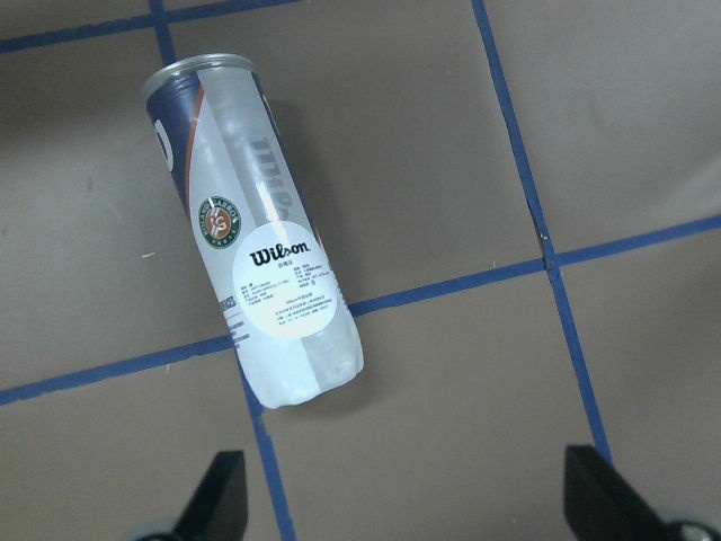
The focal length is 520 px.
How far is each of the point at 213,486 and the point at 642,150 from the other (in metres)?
0.418

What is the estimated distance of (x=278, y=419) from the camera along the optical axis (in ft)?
1.207

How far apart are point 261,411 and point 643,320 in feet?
0.976

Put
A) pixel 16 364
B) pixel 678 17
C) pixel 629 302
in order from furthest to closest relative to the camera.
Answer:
1. pixel 678 17
2. pixel 629 302
3. pixel 16 364

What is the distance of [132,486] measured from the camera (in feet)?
1.157

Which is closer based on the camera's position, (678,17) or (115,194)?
(115,194)

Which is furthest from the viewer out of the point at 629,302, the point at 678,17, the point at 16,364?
the point at 678,17

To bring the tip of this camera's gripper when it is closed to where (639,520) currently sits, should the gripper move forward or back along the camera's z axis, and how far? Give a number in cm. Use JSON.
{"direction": "back", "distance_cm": 5.1}

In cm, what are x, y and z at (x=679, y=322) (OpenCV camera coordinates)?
(24.9, 4.0, 40.9)

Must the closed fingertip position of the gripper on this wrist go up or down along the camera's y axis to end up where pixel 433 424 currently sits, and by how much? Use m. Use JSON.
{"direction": "down", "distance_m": 0.053}

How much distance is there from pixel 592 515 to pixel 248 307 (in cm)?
21.7

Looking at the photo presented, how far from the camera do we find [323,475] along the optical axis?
0.368 m

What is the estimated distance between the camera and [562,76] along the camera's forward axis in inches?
16.31

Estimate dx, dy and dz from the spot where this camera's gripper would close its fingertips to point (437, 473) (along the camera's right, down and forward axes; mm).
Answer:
(43, 88, 217)

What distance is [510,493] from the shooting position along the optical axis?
38.2 cm

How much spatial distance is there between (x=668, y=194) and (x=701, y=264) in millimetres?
61

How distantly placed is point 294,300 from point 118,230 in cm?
15.2

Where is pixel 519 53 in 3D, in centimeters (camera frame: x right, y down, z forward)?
(12.4, -17.2, 41.1)

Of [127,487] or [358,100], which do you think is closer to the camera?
[127,487]

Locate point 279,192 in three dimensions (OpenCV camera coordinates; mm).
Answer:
(-49, -48, 313)

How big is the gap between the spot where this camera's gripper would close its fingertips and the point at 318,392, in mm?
150

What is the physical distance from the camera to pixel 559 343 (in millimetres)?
396

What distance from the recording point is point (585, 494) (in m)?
0.132

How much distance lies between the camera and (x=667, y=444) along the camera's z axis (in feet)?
1.310

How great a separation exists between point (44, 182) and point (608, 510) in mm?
386

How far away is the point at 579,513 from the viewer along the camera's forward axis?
136 millimetres

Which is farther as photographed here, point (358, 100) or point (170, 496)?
point (358, 100)
